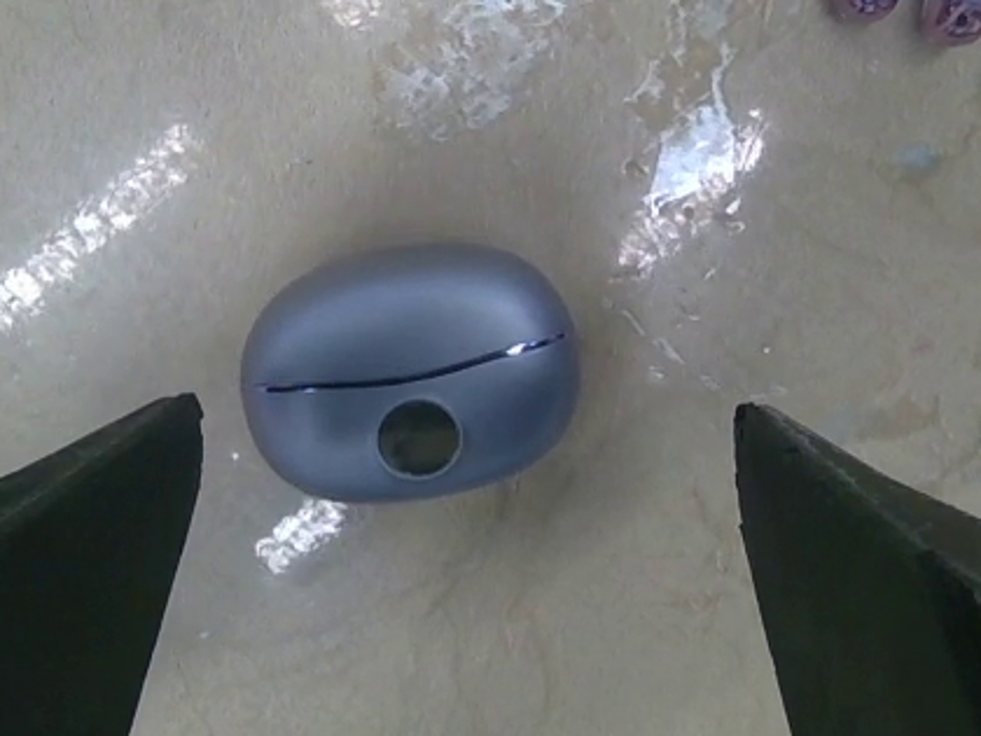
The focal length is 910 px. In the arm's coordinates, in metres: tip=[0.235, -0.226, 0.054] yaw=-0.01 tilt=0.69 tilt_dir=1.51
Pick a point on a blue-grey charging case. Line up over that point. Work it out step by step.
Blue-grey charging case: at (409, 372)
Going straight down, the gripper lands at: (463, 389)
Error right in the image: about -0.010 m
Error up in the image: about 0.003 m
Image right, in the arm's axes = (cos(yaw), sin(yaw)) = (cos(-0.01), sin(-0.01)) = (1.000, -0.010)
Image up, in the arm's axes = (-sin(yaw), cos(yaw)) = (0.010, 1.000)
Move = error right * image right + error up * image up = -0.010 * (1.000, -0.010) + 0.003 * (0.010, 1.000) = (-0.010, 0.003) m
Target = tip + move = (0.235, -0.226) + (-0.010, 0.003) = (0.225, -0.223) m
Distance to move = sqrt((-0.010)^2 + 0.003^2) = 0.010 m
Lined up already (within 0.02 m)? 0.010 < 0.02, so yes
